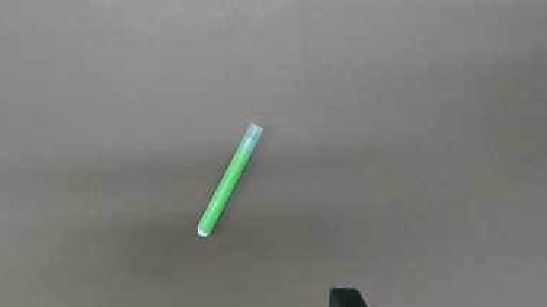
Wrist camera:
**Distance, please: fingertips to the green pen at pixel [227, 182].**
~17.0 inches

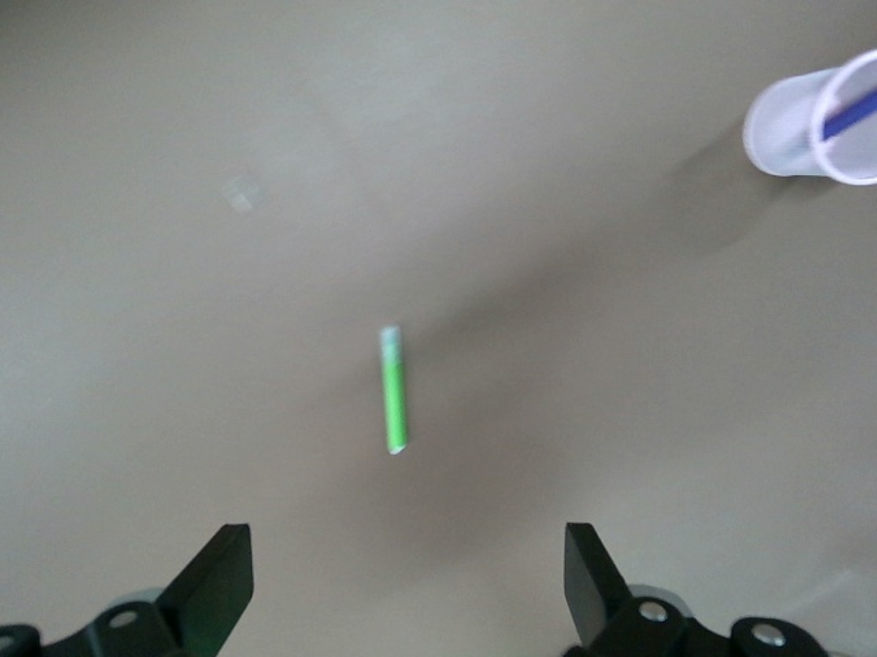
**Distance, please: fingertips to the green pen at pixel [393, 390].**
~14.2 inches

